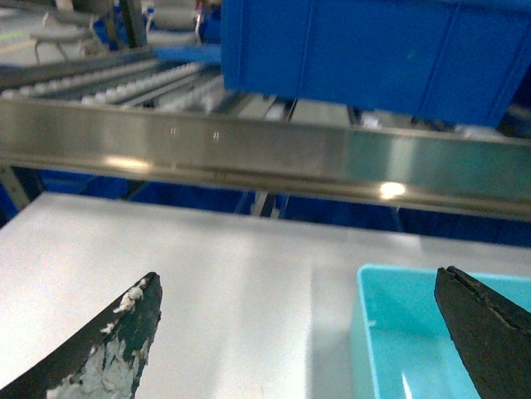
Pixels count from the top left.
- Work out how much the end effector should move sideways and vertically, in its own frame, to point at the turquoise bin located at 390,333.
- Shift 12.4 cm to the right and 23.8 cm down.
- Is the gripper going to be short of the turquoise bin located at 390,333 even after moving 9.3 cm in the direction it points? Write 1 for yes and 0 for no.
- 1
